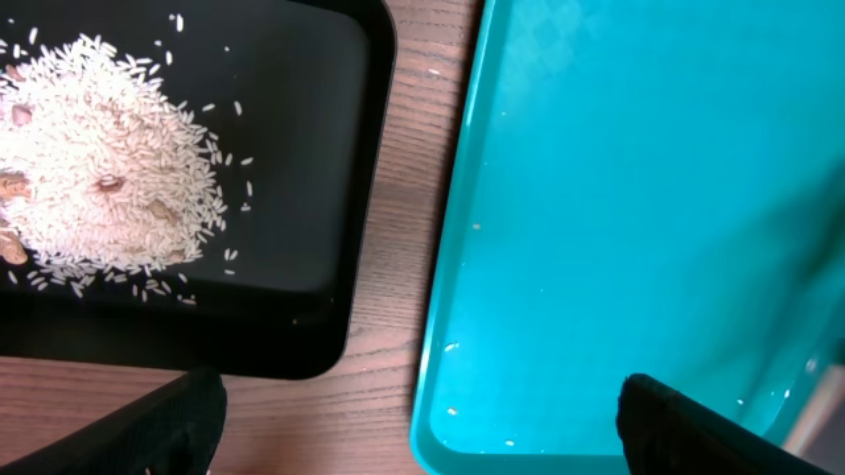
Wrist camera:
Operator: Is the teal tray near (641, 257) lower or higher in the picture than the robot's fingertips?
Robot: higher
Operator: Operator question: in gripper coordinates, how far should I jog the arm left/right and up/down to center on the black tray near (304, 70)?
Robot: left 5.6 centimetres, up 5.5 centimetres
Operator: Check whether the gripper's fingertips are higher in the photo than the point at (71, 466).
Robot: yes
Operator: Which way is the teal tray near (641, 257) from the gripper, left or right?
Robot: right
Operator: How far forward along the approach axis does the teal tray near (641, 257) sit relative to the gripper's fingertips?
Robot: 16.0 centimetres
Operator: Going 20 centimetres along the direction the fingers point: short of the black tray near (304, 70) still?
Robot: no
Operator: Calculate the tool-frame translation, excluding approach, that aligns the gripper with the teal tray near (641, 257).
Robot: right 13.4 centimetres, down 5.4 centimetres
